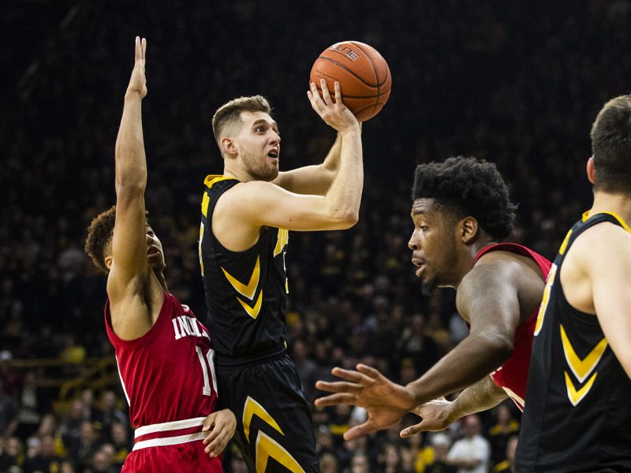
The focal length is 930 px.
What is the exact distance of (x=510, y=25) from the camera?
18696 millimetres

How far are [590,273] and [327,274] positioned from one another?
1106 cm

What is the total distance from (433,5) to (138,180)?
54.0 ft

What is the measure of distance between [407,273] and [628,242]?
1081cm

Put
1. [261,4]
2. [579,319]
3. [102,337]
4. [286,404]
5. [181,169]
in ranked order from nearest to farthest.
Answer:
[579,319] < [286,404] < [102,337] < [181,169] < [261,4]

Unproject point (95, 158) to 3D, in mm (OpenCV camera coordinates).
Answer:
(-4133, -1477, 17429)

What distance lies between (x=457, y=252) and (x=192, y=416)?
1.45 metres

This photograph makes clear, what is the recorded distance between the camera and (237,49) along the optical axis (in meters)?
19.5

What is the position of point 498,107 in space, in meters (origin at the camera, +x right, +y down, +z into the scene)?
(3.37, -2.38, 17.10)

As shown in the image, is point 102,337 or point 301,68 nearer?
point 102,337

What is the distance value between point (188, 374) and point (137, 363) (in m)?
0.23

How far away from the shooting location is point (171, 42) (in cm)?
1952

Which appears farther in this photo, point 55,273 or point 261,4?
point 261,4

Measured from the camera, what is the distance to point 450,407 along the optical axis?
12.7 ft

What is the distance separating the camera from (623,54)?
16.4 metres

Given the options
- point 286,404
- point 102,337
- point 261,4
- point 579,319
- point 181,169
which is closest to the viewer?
point 579,319

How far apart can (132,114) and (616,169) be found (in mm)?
2258

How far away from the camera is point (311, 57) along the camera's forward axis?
19313 millimetres

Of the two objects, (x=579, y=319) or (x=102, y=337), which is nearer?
(x=579, y=319)

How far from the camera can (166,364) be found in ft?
13.5

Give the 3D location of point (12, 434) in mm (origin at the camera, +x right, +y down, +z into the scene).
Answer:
(-3907, 2556, 11936)

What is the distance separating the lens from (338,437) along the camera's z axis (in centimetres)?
1087

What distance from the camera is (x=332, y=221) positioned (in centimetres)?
391
